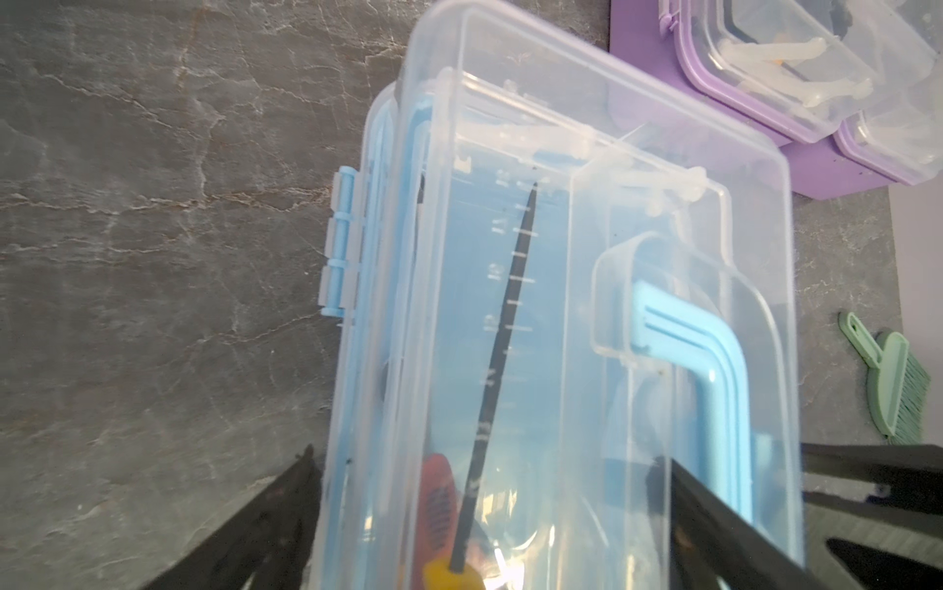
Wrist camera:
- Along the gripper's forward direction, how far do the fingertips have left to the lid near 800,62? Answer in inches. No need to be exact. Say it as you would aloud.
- Seven inches
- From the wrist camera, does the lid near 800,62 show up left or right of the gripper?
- Right
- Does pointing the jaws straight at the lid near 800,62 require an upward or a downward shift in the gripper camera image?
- Up
